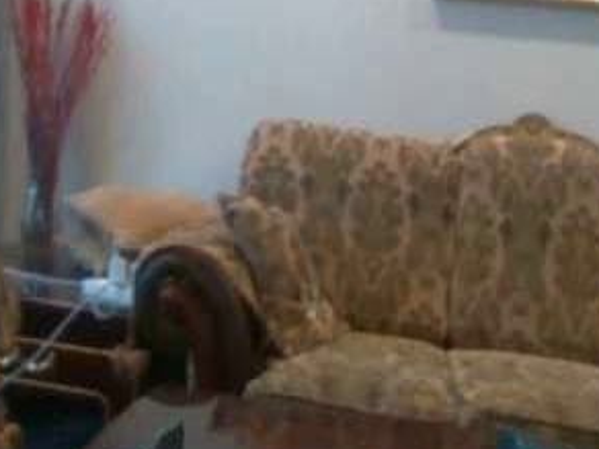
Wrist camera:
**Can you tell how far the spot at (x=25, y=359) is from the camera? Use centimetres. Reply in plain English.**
The distance between the lens and the spot at (x=25, y=359) is 183.6 cm.

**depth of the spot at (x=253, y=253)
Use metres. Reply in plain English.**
In this image, the depth of the spot at (x=253, y=253) is roughly 1.830 m.

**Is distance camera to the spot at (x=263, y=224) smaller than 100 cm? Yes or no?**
No.

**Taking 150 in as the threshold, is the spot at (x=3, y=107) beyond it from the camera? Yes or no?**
No.

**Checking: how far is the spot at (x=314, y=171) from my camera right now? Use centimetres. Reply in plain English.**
From the lens, the spot at (x=314, y=171) is about 224.1 cm away.

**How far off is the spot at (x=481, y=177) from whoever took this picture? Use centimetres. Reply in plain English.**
In this image, the depth of the spot at (x=481, y=177) is roughly 218.5 cm.

